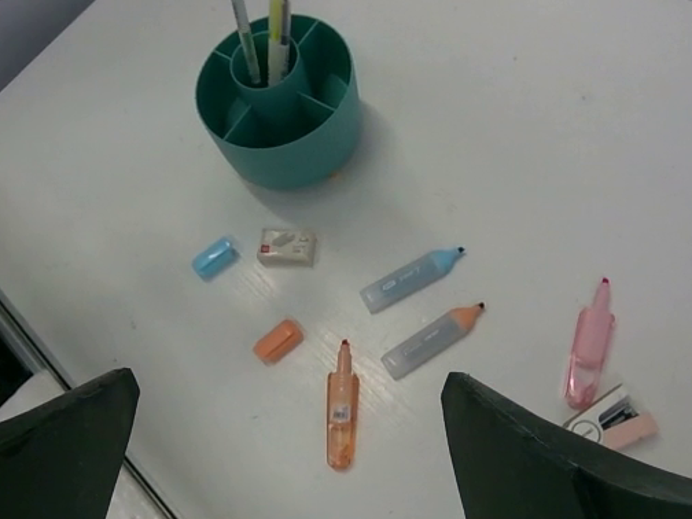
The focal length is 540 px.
Question: Estimate how much forward motion is left before the fingertips draw level with the blue eraser near (220, 256). I need it in centimeters.
Answer: 31.0 cm

Question: What's the straight-line gap from fingertip to the orange eraser near (287, 335) (centimeters)?
Answer: 35.0 cm

Question: What is the lateral distance, with direction, from the gripper tips to the pink marker (centimeters)?
Answer: right by 24.5 cm

Question: Is the blue eraser near (220, 256) leftward or rightward of the gripper?
Answer: left

